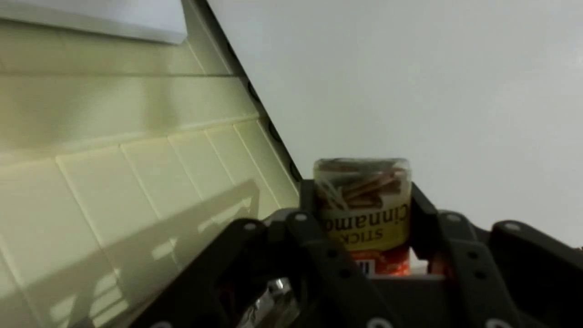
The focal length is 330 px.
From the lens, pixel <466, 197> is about 52cm away.
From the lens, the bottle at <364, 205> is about 14cm away.
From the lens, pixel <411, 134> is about 55cm away.
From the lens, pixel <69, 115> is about 39cm away.
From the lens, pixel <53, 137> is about 37cm away.
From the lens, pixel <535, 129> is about 47cm away.
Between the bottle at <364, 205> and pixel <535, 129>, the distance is 45cm.
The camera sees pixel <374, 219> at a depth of 15cm.
